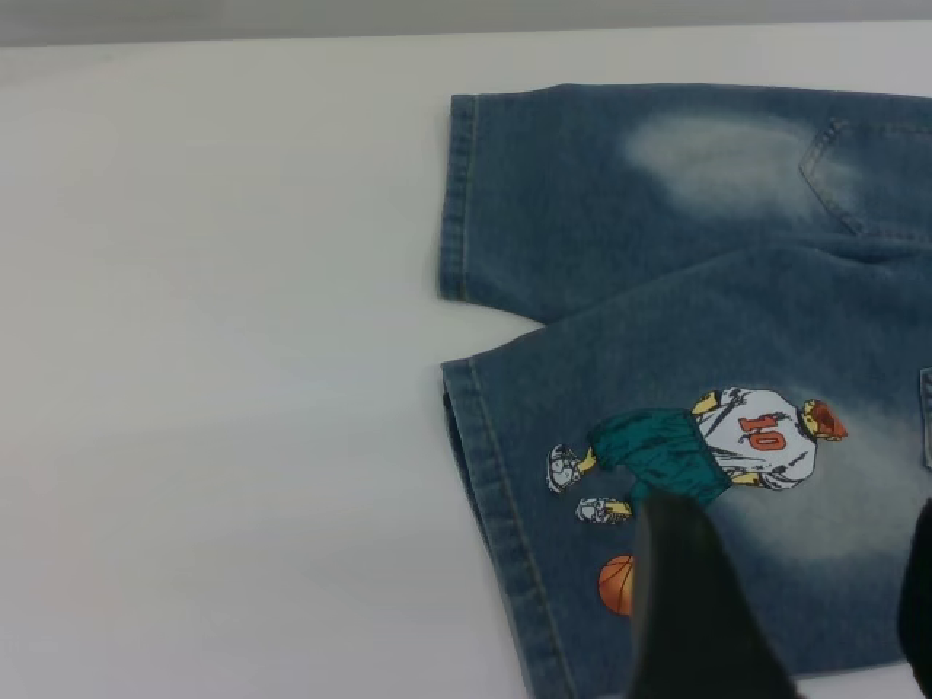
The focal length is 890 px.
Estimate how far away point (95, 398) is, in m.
0.495
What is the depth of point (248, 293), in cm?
54.2
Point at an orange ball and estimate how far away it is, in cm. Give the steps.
Position in the image: (616, 578)
Edge pixels: (615, 558), (615, 612)
Size in the image = 612 − 558 = 54 px
Actual size ≈ 2.6 cm
Distance = focal length × actual size / size in the image = 890 × 2.6 / 54 = 42.9 cm
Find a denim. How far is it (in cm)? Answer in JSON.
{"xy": [717, 248], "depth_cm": 56.2}
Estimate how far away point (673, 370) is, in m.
0.506
